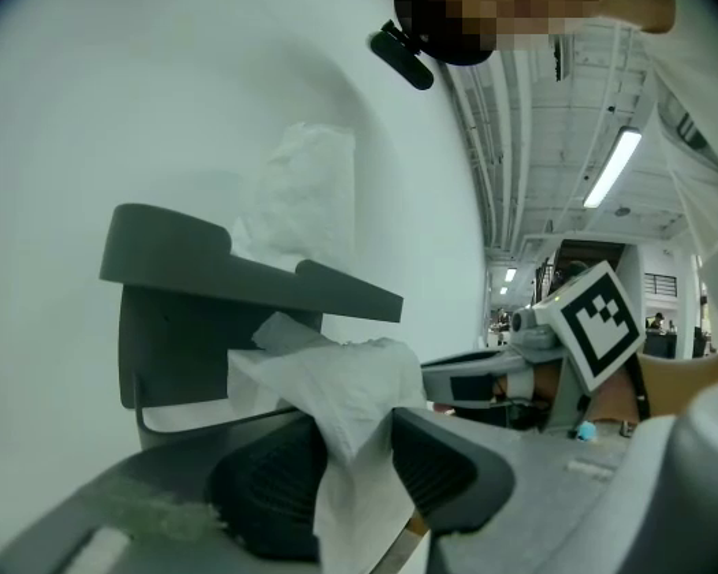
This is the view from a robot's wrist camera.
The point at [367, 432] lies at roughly 8 centimeters from the camera.
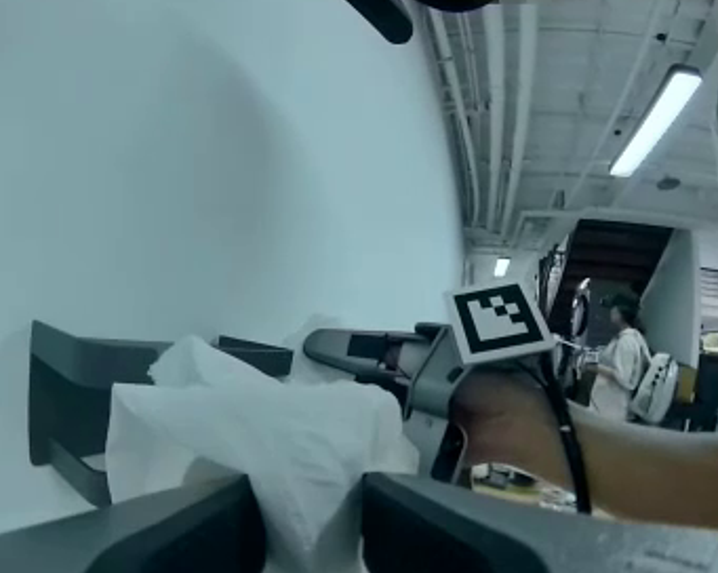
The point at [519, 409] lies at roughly 20 centimeters from the camera.
